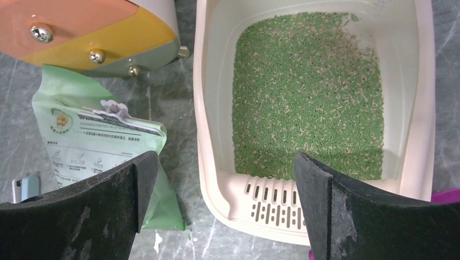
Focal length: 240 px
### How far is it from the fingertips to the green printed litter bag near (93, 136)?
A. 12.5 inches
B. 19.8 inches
A.

